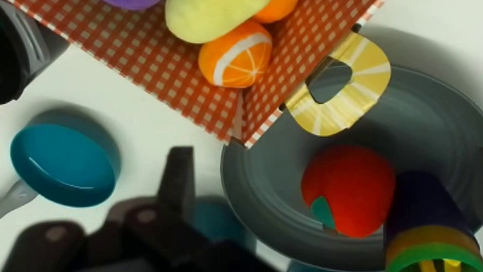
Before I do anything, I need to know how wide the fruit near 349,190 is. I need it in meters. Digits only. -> 0.078
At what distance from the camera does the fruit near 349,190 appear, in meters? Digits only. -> 0.435
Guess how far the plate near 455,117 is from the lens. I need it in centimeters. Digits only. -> 44.0
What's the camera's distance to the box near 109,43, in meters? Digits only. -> 0.372
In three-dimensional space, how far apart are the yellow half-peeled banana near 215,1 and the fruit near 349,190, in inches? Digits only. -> 8.2
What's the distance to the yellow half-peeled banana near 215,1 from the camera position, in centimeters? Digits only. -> 32.4
